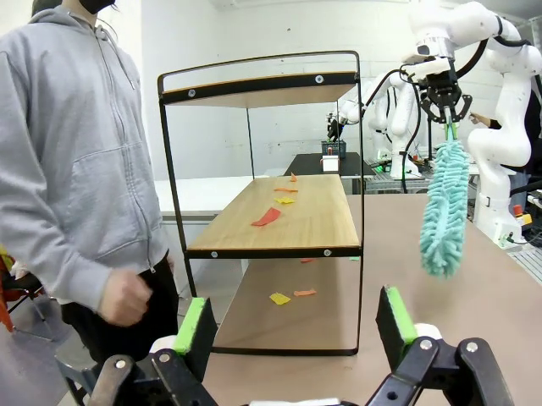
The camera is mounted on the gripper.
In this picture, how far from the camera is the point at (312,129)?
The depth is 3.427 m.
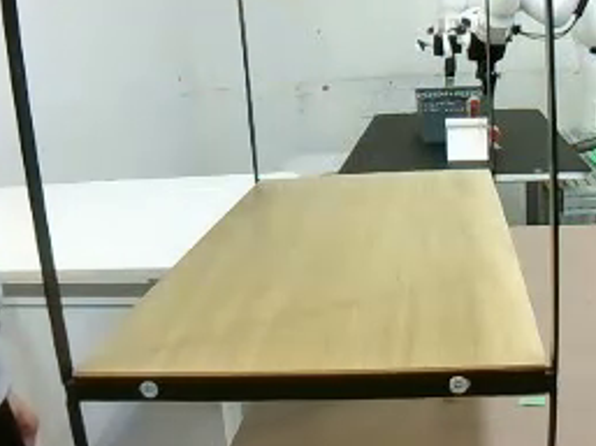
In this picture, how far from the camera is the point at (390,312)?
The depth is 0.380 m.
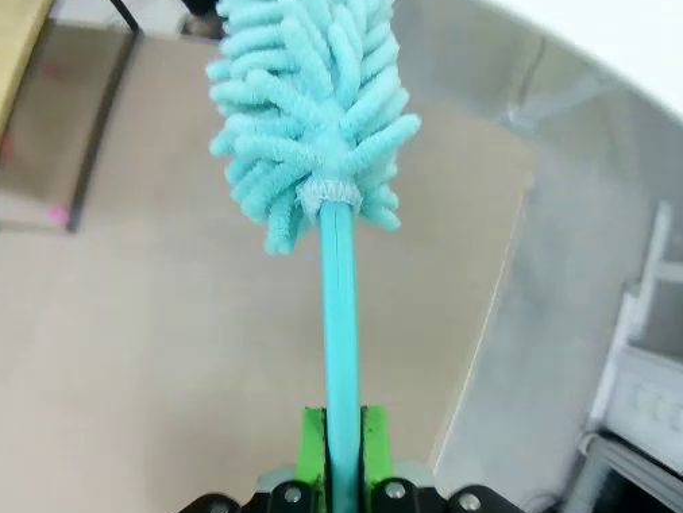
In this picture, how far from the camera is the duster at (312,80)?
The depth is 0.136 m.
